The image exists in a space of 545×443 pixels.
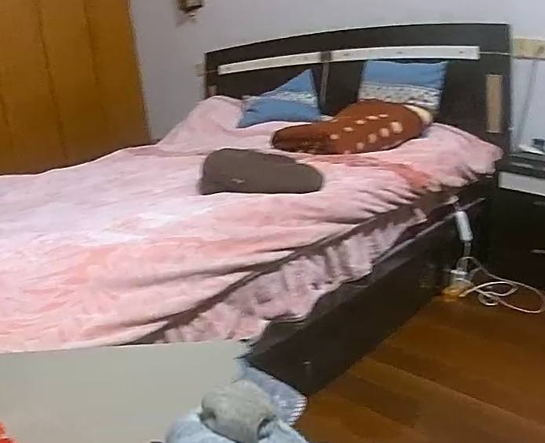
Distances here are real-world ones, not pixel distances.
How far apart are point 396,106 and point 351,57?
0.584 metres

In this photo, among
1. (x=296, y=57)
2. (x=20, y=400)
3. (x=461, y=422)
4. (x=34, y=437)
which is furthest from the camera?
(x=296, y=57)

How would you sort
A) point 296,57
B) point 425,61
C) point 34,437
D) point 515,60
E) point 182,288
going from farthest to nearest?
point 296,57, point 425,61, point 515,60, point 182,288, point 34,437

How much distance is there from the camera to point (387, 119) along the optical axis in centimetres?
179.9

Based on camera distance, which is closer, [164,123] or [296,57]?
[296,57]

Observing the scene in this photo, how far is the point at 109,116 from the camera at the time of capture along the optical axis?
11.589ft

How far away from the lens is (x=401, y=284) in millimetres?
1428

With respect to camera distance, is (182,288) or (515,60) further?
(515,60)

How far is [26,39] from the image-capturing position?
116.13 inches

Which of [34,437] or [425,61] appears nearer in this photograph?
[34,437]

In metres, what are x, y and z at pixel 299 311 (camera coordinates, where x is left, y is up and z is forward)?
(-0.063, -0.205, 1.092)

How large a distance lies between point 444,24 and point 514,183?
83.7cm

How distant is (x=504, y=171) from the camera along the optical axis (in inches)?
65.81

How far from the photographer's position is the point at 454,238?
164.0cm

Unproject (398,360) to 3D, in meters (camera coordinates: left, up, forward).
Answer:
(-0.366, -0.385, 1.315)

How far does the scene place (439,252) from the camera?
5.246 ft

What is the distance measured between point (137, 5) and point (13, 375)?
141.52 inches

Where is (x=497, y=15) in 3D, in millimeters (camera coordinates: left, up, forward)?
(-974, 962, 1837)

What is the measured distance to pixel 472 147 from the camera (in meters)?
1.844

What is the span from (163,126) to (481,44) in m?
2.482

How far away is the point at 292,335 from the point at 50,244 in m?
0.552

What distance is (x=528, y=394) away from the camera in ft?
3.610

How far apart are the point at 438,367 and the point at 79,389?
1064 mm
